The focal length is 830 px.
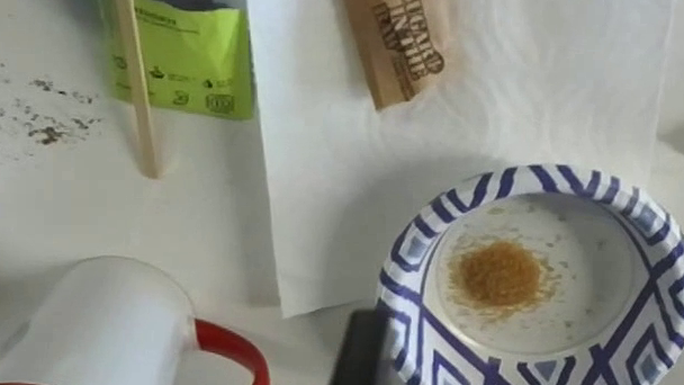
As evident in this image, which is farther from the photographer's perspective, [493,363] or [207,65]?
[493,363]

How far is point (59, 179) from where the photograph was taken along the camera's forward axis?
1.342ft

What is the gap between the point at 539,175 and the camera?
0.34 meters

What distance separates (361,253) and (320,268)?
0.071 ft

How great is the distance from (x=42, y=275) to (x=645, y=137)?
0.30 m

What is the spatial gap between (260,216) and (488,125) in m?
0.12

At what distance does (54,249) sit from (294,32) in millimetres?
170

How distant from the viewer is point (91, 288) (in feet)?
1.31

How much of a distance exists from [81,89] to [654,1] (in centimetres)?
24.9

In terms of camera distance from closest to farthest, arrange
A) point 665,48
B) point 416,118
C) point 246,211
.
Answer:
point 665,48
point 416,118
point 246,211

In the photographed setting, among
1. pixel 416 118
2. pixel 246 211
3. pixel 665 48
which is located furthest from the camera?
pixel 246 211

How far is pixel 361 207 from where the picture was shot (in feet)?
1.30

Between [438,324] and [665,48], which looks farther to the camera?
[438,324]

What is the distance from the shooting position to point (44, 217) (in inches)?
16.52

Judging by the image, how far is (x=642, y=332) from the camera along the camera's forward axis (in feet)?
1.28

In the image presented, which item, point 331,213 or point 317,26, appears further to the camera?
point 331,213

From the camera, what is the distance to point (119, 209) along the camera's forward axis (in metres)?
0.41

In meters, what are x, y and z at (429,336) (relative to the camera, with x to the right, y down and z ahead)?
(0.044, 0.072, 0.408)

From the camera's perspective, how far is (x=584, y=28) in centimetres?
34.6

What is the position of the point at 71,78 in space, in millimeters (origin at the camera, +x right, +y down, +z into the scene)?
(-116, -49, 385)

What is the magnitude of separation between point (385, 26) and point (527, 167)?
0.08 meters

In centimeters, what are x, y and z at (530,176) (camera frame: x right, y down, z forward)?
(8.0, -0.7, 34.3)

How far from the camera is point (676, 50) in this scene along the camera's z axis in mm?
349
